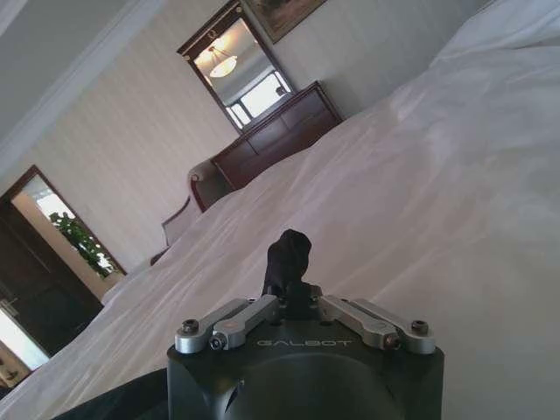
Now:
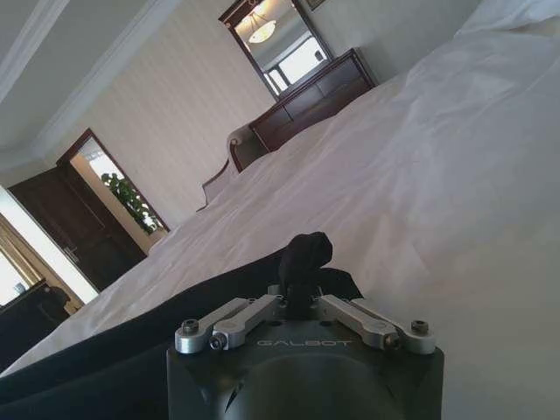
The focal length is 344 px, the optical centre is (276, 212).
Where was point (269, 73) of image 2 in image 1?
[231, 107]
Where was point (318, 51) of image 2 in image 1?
[279, 87]
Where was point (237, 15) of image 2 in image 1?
[196, 47]
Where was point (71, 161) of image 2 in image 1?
[13, 201]
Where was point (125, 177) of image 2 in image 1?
[76, 216]
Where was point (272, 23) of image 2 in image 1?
[233, 58]
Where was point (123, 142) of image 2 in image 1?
[74, 179]
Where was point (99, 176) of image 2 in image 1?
[46, 216]
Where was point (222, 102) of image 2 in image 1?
[182, 137]
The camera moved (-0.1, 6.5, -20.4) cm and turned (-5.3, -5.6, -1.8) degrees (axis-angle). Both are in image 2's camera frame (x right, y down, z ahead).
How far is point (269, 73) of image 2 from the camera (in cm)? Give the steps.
In image 1: (231, 107)
Lens distortion: small
Without the rotation = (231, 107) rotated by (5.3, 5.6, 1.8) degrees = (268, 71)
Shift in y = 71 - 73 = -2 px, too small to triangulate
Depth by eye ~ 341.5 cm
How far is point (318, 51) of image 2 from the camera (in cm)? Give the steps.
In image 1: (279, 87)
Lens distortion: small
Without the rotation = (279, 87) rotated by (5.3, 5.6, 1.8) degrees = (318, 49)
Shift in y = 49 - 51 = -2 px, too small to triangulate
Depth by eye ~ 320.6 cm
